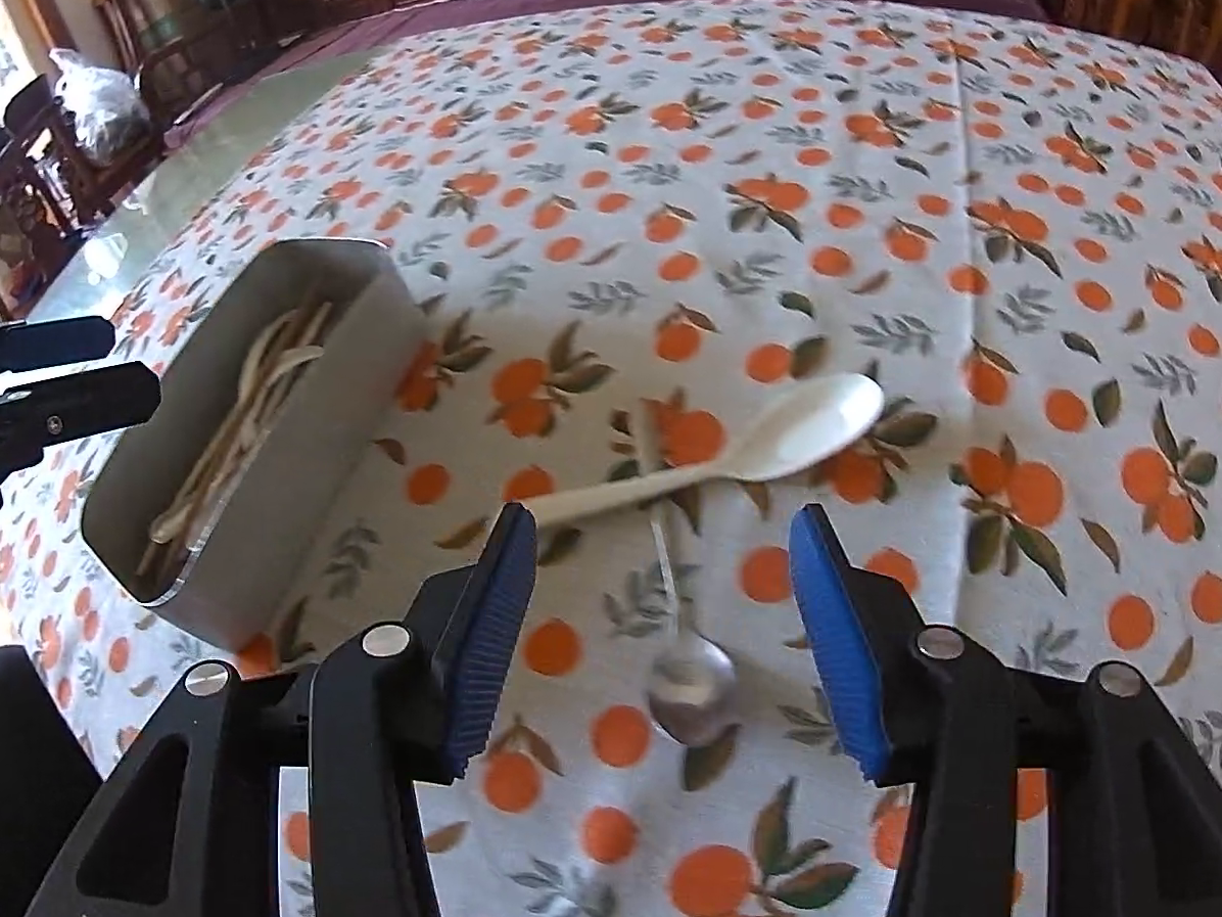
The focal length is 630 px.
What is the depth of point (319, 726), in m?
0.06
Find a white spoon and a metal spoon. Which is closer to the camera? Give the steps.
White spoon: pixel (821, 416), depth ≈ 23.0 cm
Metal spoon: pixel (692, 675), depth ≈ 18.8 cm
Depths: 18.8 < 23.0
Closer to the camera: metal spoon
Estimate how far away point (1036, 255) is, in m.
0.28
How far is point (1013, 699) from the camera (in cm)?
6.3
